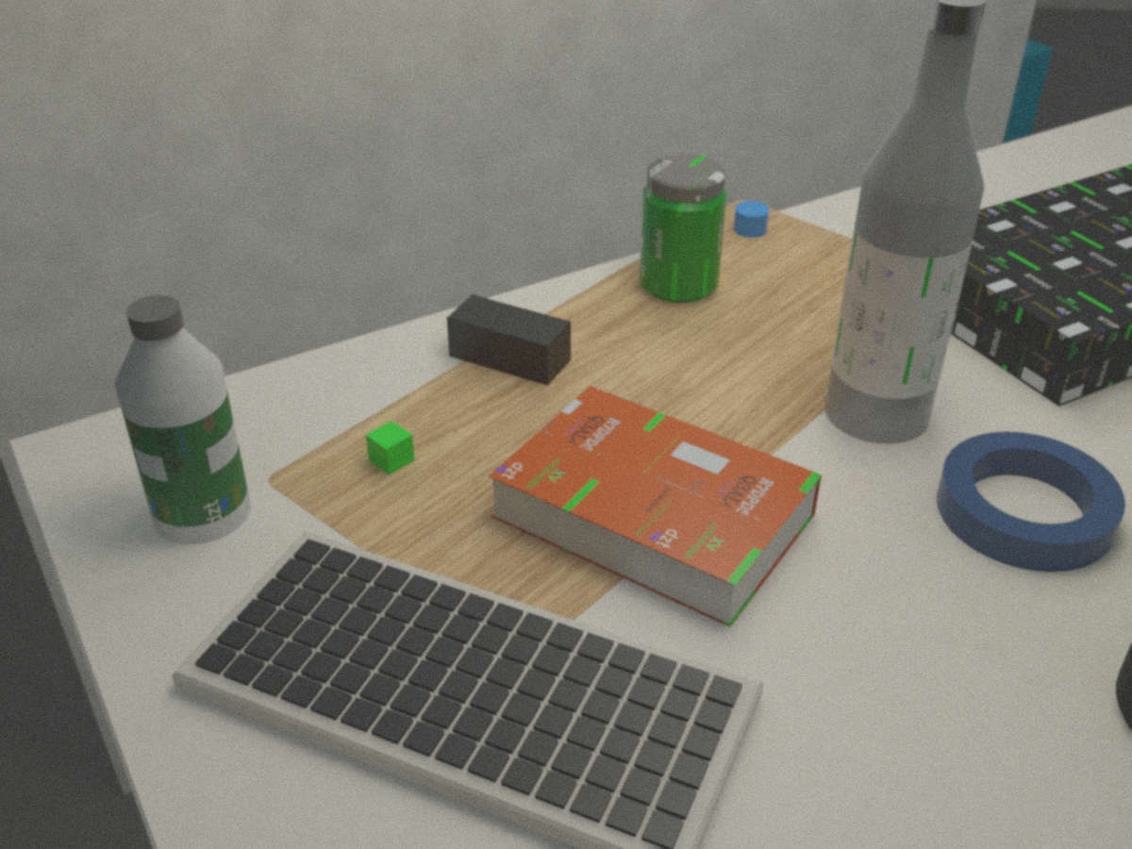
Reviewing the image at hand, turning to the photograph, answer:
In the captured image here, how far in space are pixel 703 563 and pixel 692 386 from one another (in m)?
0.23

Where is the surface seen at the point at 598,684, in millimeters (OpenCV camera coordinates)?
(18, 142, 649)

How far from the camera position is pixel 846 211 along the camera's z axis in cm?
113.1

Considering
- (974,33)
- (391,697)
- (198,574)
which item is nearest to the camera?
(391,697)

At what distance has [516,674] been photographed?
0.66 m

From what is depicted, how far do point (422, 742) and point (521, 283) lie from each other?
87.7 cm

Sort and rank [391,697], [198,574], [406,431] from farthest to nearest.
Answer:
[406,431] > [198,574] > [391,697]

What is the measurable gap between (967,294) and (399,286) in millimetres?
649

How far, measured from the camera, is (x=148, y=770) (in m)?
0.62

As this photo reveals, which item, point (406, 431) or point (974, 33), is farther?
point (406, 431)

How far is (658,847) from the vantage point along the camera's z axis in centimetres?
57.3

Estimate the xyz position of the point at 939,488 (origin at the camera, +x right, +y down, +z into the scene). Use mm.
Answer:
(249, 42, 793)

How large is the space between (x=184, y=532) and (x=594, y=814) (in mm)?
332

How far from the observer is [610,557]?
0.74 m

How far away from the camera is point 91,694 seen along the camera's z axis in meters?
1.42

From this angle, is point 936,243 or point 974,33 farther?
point 936,243

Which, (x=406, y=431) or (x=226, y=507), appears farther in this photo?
(x=406, y=431)

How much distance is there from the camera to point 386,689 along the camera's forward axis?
64.6 cm

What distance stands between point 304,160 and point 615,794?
805 millimetres

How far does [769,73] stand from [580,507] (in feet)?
2.95

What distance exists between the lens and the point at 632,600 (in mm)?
723

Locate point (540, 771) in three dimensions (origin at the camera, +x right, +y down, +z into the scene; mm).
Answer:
(-13, 176, 604)

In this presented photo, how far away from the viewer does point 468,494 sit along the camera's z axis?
80.1 centimetres
